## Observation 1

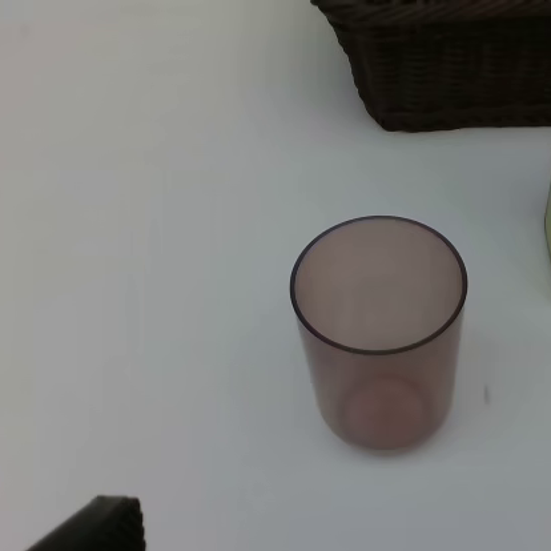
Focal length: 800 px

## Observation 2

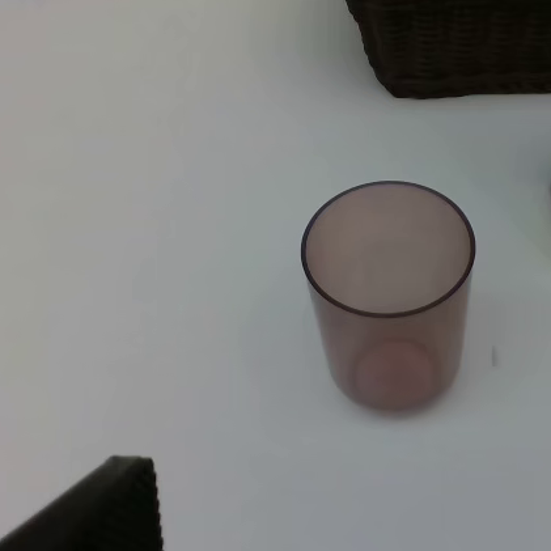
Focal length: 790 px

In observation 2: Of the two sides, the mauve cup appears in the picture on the right.
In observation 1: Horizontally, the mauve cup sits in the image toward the right.
